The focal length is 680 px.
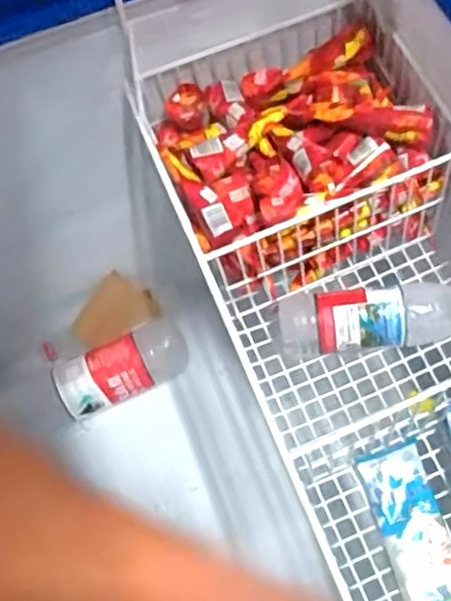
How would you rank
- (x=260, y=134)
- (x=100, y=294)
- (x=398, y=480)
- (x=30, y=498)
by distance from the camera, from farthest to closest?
(x=100, y=294)
(x=260, y=134)
(x=398, y=480)
(x=30, y=498)

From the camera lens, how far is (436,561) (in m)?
0.609

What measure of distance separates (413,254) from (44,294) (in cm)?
51.4

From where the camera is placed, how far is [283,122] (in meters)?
0.726

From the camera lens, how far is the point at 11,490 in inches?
12.81

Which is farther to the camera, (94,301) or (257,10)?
(94,301)

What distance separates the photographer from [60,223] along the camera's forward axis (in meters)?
0.875

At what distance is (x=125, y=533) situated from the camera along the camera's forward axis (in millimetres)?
335

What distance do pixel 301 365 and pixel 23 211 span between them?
374 mm

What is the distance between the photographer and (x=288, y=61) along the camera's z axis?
0.780m

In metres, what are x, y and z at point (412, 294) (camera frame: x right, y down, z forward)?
(0.194, -0.007, 0.687)

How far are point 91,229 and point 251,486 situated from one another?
42.0 cm

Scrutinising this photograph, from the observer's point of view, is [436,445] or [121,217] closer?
[436,445]

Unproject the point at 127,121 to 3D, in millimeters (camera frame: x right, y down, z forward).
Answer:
(-104, -196, 769)

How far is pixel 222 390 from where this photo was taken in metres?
1.045

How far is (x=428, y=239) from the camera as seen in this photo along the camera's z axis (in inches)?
29.65

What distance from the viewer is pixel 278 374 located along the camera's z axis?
0.723 meters

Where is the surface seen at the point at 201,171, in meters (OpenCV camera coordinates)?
(-0.022, -0.128, 0.687)

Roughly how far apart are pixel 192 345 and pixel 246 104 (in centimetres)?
44.0

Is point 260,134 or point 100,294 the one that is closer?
point 260,134

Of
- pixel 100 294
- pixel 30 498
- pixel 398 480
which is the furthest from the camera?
pixel 100 294

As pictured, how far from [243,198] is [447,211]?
0.219 metres

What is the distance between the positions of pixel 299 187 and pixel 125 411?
20.43 inches
